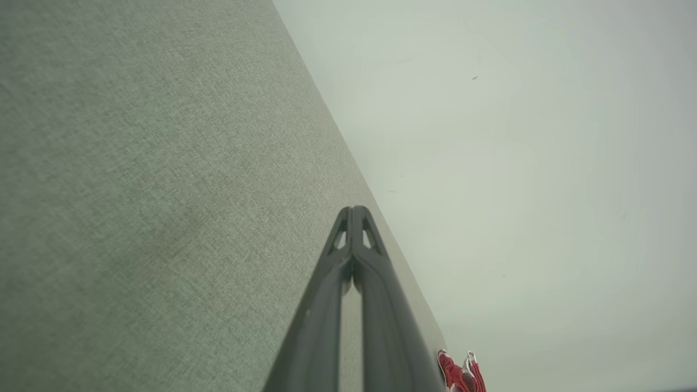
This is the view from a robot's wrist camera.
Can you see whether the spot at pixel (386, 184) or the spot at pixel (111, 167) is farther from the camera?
The spot at pixel (386, 184).

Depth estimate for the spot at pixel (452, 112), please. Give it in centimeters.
54.4 cm.

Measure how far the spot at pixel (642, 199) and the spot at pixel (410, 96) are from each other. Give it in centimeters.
57.4 cm.

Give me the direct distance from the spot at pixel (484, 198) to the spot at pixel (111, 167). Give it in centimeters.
67.6 cm.

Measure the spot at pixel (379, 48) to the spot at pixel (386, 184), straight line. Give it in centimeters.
28.9 cm.

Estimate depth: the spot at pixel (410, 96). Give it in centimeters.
53.5 cm.

